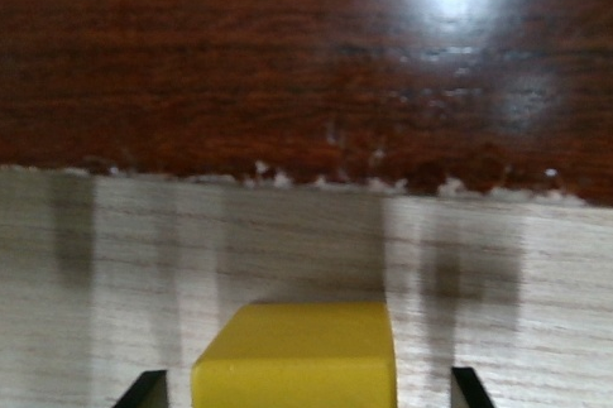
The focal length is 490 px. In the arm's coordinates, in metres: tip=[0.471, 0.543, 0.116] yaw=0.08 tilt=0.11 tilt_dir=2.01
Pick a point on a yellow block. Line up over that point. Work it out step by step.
Yellow block: pixel (295, 406)
Spot straight below the gripper: (309, 378)
Error right in the picture: about 0.002 m
Error up in the picture: about 0.013 m (measured in the arm's xy plane; from this camera angle, the point appears below the landing spot)
Picture right, in the arm's axes = (cos(yaw), sin(yaw)) = (cos(0.08), sin(0.08)) = (0.997, 0.080)
Picture up, in the arm's axes = (-sin(yaw), cos(yaw)) = (-0.080, 0.997)
Move = error right * picture right + error up * picture up = 0.002 * (0.997, 0.080) + 0.013 * (-0.080, 0.997) = (0.001, 0.013) m
Goal = tip + move = (0.471, 0.543) + (0.001, 0.013) = (0.472, 0.556) m
Distance to move = sqrt(0.001^2 + 0.013^2) = 0.013 m
Lined up to begin with (within 0.02 m)? 0.013 < 0.02, so yes
